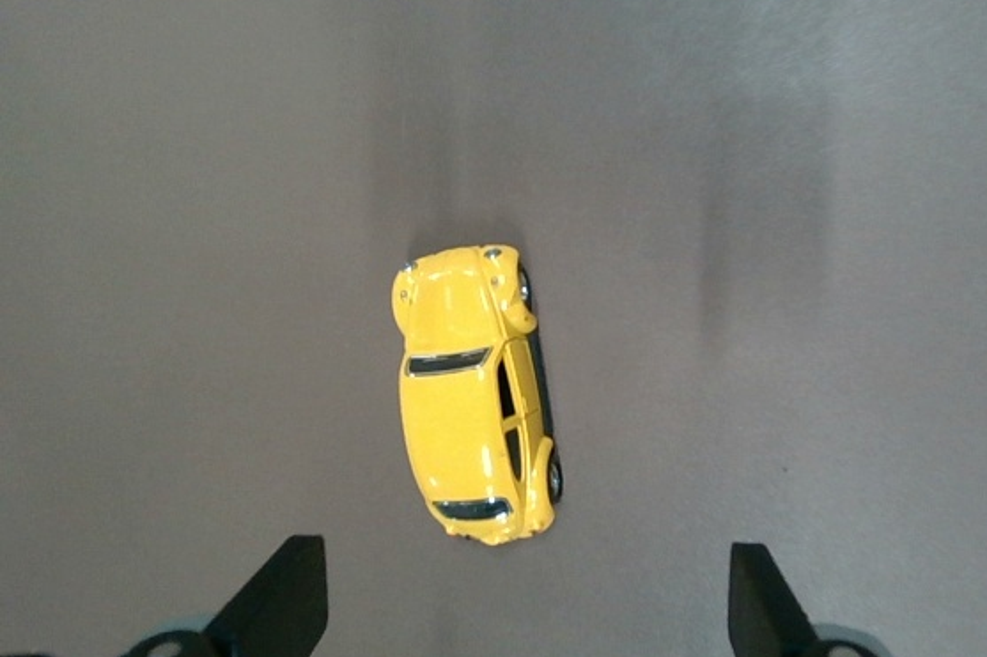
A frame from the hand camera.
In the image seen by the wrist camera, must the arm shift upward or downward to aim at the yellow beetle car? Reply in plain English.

In the camera picture, the vertical way to aim at the yellow beetle car is up.

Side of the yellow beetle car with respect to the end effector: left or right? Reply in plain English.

To line up with the yellow beetle car, the gripper must shift left.

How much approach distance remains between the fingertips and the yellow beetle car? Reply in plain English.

The forward offset of the yellow beetle car from the gripper's fingertips along the approach axis is 2.5 inches.

